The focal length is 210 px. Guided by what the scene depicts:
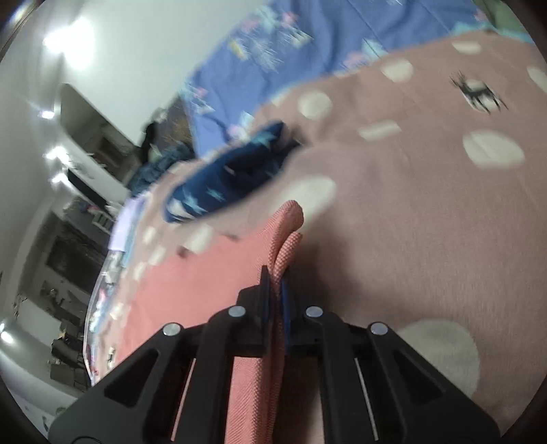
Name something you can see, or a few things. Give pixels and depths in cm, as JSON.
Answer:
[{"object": "blue patterned sheet", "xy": [308, 44], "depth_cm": 58.2}, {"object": "blanket", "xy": [410, 205], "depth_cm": 12.2}]

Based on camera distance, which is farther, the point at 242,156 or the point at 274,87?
the point at 274,87

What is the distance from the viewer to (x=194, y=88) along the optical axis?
0.910m

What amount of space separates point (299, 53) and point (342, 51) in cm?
16.5

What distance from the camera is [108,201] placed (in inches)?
105.79

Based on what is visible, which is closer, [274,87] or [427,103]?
[427,103]

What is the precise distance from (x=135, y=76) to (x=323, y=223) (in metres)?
1.709

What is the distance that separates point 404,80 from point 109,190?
363.2cm

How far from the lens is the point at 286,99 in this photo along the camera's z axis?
0.475 metres

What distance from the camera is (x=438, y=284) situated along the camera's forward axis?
82 mm

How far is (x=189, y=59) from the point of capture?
0.889m

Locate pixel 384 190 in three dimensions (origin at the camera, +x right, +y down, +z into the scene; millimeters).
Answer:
(86, -20, 147)

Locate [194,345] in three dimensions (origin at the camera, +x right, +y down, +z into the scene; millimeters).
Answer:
(-32, 51, 67)

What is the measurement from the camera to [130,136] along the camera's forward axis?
1532mm

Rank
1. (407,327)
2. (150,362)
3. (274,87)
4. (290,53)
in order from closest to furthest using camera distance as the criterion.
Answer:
(150,362)
(407,327)
(290,53)
(274,87)

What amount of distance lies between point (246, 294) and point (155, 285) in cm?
31.1

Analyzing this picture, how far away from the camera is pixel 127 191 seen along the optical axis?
260.2 centimetres

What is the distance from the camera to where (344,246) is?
13.8 cm
